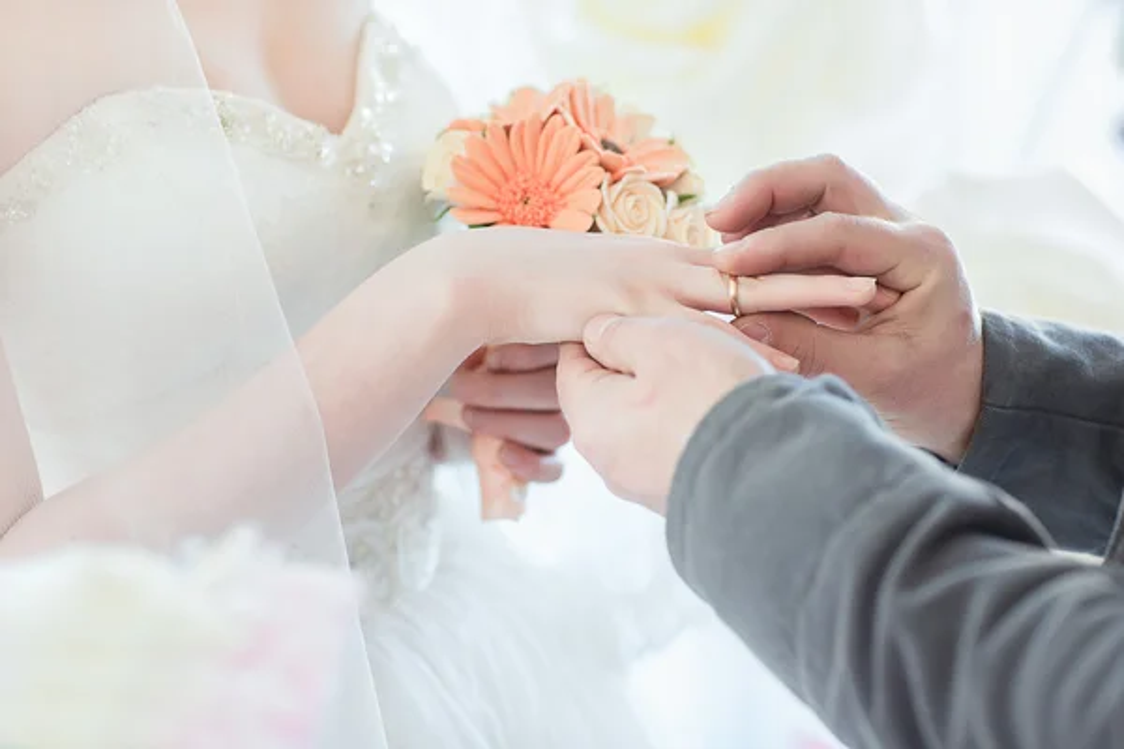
**Does a 0.3 m opening suffice to grasp the bridal bouquet at 561,193 across its width?**
yes

